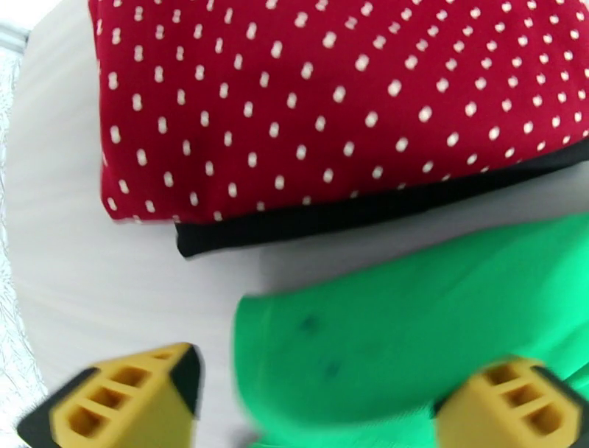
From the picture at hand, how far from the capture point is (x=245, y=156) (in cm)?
10.0

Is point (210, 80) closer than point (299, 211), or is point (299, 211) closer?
point (210, 80)

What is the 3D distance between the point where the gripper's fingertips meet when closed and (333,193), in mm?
60

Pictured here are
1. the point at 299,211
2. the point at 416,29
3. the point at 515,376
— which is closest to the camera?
the point at 515,376

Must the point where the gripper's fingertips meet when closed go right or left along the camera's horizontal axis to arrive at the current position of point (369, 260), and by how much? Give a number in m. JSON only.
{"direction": "right", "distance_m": 0.027}

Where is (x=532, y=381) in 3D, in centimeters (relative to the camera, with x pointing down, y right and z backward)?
(4.3, 5.9, -5.4)

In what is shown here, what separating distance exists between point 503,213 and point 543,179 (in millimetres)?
34

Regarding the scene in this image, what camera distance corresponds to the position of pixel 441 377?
0.078 metres

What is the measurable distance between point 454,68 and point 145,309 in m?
0.194

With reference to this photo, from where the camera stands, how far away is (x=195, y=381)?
8.7 centimetres

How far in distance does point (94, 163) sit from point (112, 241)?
5.2 centimetres

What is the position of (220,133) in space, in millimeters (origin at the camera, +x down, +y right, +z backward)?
(-28, -28, -98)

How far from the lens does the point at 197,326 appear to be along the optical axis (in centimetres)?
15.3

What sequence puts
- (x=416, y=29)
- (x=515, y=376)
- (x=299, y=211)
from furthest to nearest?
(x=299, y=211)
(x=416, y=29)
(x=515, y=376)

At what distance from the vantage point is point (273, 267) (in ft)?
0.476

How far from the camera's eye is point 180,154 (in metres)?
0.096

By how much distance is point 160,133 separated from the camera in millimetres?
91

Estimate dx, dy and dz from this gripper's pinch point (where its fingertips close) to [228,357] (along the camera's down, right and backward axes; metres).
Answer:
(0.028, -0.044, -0.061)

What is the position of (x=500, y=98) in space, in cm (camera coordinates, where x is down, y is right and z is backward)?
(-4.4, 7.2, -9.0)

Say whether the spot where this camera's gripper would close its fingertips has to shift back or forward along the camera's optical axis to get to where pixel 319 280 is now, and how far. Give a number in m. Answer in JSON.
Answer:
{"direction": "forward", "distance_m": 0.052}

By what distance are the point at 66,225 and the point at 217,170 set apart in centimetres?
15.6

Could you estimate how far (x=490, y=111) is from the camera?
3.59 inches

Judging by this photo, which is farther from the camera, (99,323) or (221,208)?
(99,323)

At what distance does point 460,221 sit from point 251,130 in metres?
0.101

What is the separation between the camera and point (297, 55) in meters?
0.089

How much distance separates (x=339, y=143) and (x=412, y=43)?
45 mm

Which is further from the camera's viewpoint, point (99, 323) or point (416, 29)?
point (99, 323)
